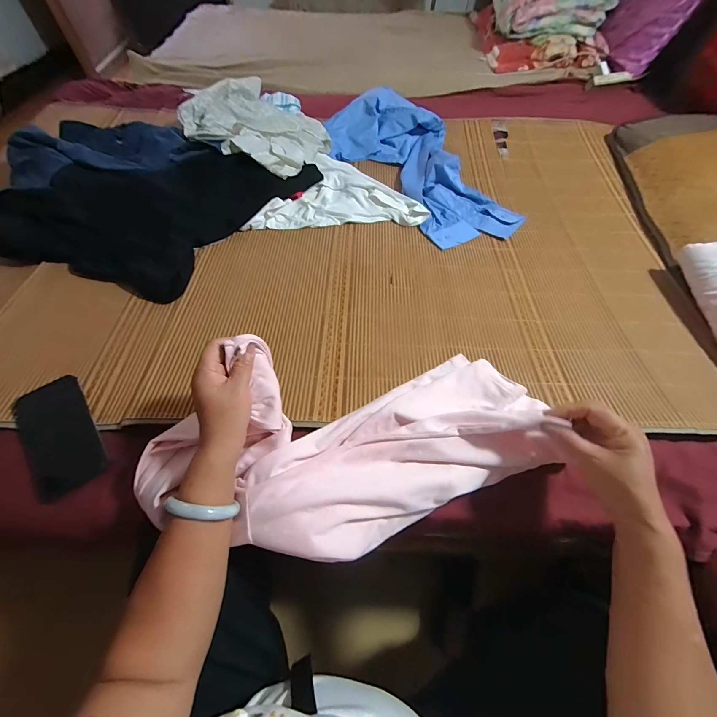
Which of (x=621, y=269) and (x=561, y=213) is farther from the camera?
(x=561, y=213)

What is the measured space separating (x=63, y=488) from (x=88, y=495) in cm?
6.2

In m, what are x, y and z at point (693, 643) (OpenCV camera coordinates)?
(0.287, 0.245, 0.276)

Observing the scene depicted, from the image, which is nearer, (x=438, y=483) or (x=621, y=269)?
(x=438, y=483)

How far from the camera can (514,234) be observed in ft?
2.44

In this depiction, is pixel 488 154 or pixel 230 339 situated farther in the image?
pixel 488 154

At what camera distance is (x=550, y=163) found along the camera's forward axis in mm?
886

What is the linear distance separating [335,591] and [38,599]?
0.79m

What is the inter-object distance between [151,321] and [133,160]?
0.43 meters

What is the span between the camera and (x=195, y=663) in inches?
12.48

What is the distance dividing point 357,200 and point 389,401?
1.764 feet

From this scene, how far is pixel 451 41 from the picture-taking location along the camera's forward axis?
1.51 metres

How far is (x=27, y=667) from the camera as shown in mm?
811

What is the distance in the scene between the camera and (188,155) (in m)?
0.73

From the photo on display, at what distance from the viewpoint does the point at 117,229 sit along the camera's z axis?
0.69m

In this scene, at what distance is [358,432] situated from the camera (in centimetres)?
43.4

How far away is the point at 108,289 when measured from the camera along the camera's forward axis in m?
0.59

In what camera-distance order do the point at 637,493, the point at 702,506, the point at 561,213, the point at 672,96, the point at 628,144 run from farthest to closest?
the point at 672,96 → the point at 628,144 → the point at 561,213 → the point at 702,506 → the point at 637,493

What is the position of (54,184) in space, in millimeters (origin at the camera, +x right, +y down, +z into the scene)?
(-617, -353, 654)

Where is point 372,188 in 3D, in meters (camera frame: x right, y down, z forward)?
(0.033, -0.412, 0.780)

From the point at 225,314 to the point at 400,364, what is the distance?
32.6 centimetres

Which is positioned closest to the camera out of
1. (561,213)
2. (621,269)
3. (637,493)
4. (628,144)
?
(637,493)

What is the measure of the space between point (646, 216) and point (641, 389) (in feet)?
1.64
